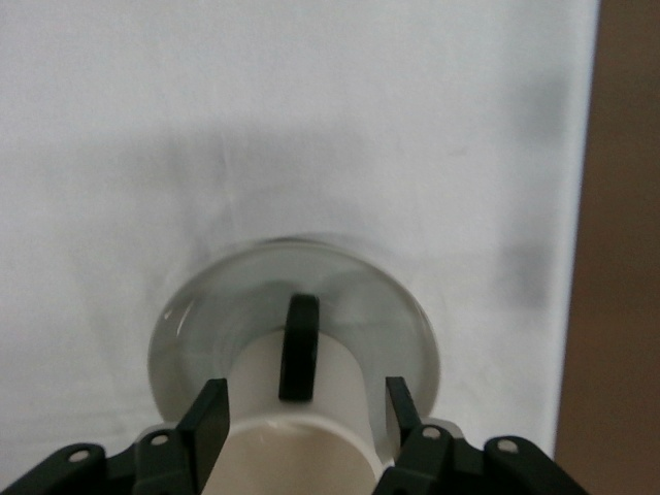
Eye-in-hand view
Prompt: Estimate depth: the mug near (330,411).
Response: about 0.190 meters

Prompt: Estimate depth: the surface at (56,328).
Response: about 0.257 meters

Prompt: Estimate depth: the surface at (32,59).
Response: about 0.207 meters

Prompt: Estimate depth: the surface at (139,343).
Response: about 0.259 meters

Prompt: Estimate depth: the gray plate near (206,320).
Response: about 0.247 meters

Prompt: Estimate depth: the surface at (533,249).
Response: about 0.240 meters

